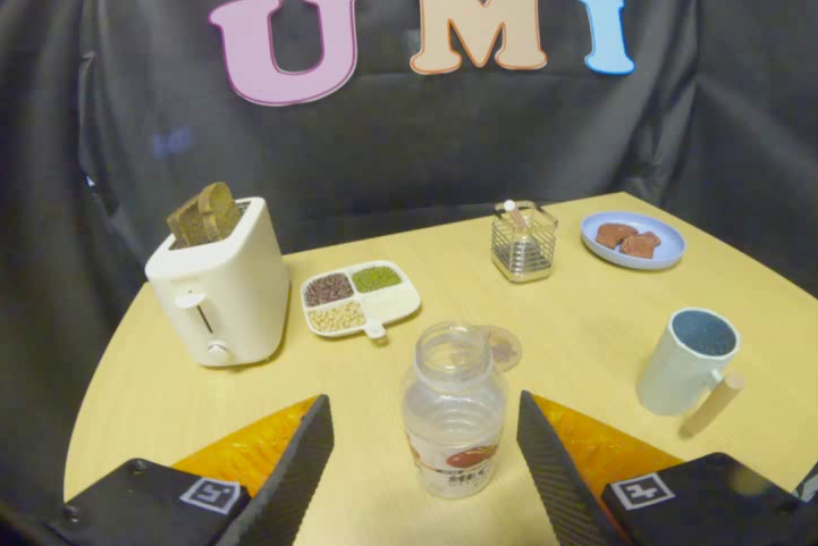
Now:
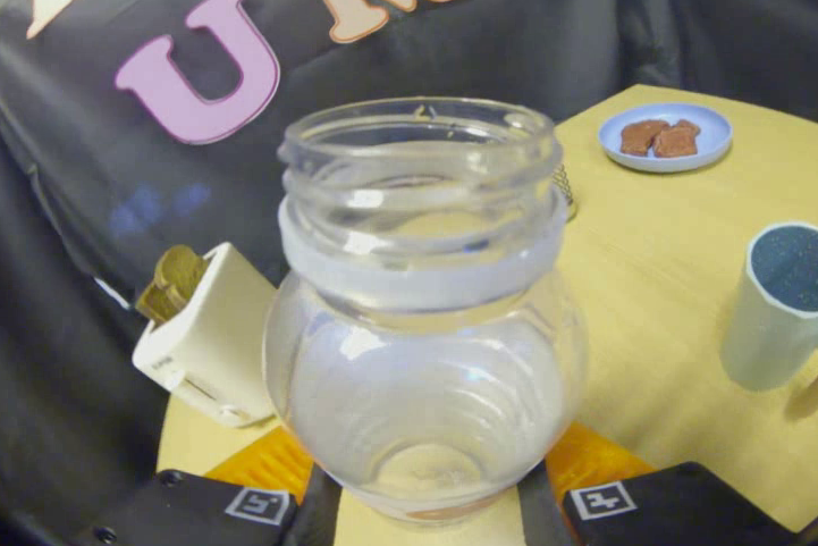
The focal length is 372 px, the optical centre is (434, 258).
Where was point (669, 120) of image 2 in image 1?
[639, 229]
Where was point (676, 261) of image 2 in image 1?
[615, 324]
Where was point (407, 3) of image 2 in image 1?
[479, 59]
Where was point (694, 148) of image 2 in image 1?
[651, 254]
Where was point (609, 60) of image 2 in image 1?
[610, 164]
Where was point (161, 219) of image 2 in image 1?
[182, 153]
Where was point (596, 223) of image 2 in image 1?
[563, 286]
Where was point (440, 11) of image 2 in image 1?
[500, 76]
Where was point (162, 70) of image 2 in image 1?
[257, 24]
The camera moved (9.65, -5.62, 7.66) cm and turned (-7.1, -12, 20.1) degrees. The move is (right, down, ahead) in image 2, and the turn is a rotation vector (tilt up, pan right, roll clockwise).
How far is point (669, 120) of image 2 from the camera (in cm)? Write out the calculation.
Same point in image 1: (639, 229)
Lens distortion: too large to triangulate
Depth ≈ 45.6 cm
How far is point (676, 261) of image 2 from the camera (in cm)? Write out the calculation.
Same point in image 1: (615, 324)
Lens distortion: too large to triangulate
Depth ≈ 29.7 cm
